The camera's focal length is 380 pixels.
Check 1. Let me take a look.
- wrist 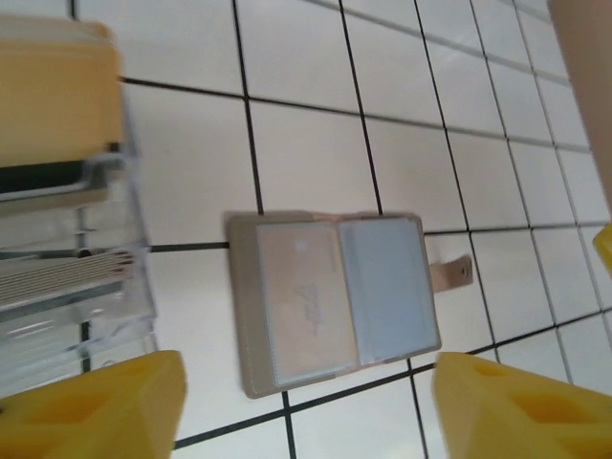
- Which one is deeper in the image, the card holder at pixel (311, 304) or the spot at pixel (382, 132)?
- The spot at pixel (382, 132)
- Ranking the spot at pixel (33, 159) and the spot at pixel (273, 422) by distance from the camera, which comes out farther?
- The spot at pixel (273, 422)
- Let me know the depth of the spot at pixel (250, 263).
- 22.2 centimeters
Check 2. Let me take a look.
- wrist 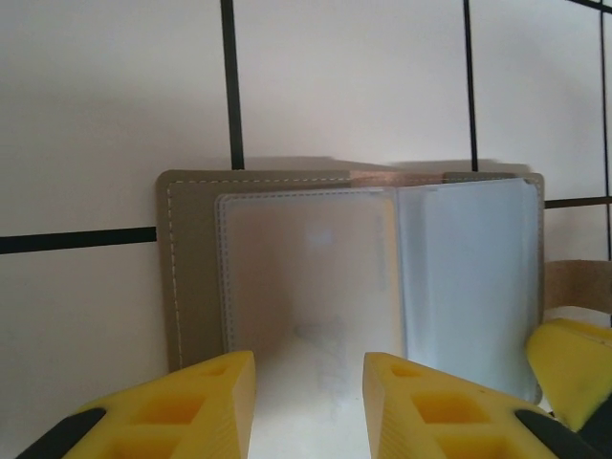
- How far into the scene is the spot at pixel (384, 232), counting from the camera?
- 12.3 centimeters
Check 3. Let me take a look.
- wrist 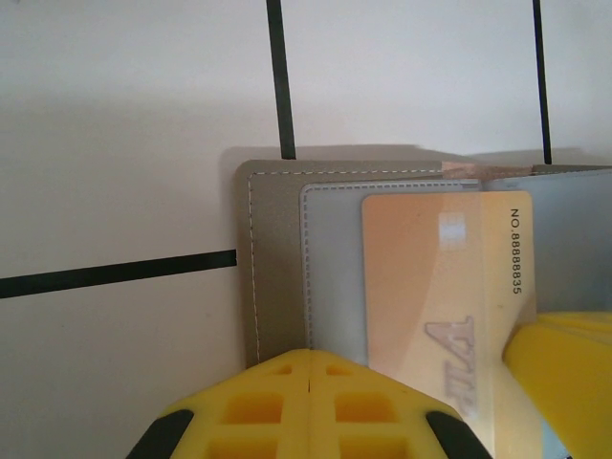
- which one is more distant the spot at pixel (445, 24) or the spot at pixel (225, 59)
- The spot at pixel (445, 24)
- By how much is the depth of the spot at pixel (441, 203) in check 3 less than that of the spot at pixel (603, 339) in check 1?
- 30.6 centimeters
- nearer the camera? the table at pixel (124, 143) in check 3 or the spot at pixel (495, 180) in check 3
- The table at pixel (124, 143) in check 3
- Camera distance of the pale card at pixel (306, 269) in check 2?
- 11.1 centimeters
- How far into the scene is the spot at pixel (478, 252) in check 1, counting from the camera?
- 33.6 centimeters
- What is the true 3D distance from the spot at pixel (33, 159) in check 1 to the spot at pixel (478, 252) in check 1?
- 32.9 centimeters
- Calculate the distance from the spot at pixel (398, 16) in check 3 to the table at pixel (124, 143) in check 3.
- 8.4 centimeters
